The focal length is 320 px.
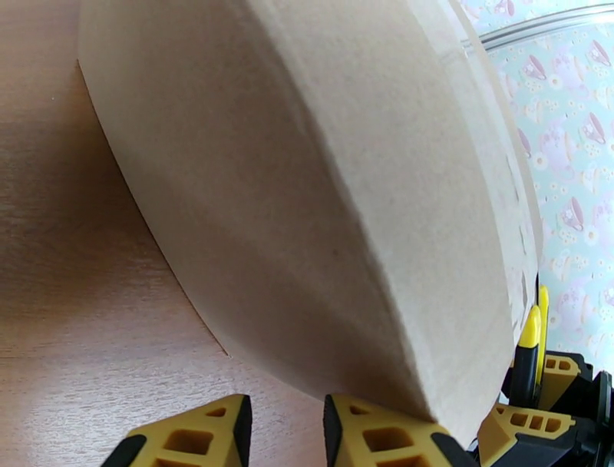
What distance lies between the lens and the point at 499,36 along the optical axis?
19.04 inches

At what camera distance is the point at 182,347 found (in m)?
0.186

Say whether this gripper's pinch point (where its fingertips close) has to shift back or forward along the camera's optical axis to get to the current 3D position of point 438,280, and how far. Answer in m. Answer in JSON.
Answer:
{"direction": "back", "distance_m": 0.029}

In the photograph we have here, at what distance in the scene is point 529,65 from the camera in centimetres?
46.5

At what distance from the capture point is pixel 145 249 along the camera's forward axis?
179 millimetres

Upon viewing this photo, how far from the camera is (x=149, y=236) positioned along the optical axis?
0.592 ft

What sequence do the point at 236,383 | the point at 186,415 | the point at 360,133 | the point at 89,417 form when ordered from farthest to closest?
the point at 236,383 → the point at 89,417 → the point at 186,415 → the point at 360,133

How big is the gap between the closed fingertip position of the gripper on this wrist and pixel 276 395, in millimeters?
150

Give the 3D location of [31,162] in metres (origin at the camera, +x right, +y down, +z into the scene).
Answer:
(-0.151, -0.046, 0.135)

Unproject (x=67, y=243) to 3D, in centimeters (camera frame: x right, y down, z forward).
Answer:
(-12.5, 0.1, 14.9)

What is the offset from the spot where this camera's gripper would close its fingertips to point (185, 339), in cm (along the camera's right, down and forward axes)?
(-6.8, 1.2, 9.8)

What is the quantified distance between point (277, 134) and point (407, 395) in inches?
2.45

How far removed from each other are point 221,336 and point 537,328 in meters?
0.171

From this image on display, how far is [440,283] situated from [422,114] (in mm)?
36

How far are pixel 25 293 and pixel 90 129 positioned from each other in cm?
10.4

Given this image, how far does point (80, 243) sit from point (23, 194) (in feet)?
0.160

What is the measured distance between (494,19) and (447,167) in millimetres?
725

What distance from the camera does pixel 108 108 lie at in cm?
12.8

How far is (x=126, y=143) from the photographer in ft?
0.422

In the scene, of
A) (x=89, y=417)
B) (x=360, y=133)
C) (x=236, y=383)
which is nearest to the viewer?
(x=360, y=133)

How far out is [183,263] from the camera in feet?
0.502

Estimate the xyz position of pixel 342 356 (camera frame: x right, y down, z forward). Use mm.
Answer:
(14, 30, 81)

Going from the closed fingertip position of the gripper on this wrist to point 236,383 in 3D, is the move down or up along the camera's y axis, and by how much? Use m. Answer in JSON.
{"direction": "down", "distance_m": 0.048}

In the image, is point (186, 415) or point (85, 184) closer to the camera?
point (186, 415)

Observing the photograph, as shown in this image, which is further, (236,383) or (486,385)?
(236,383)

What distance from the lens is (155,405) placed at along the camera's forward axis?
16.9 cm
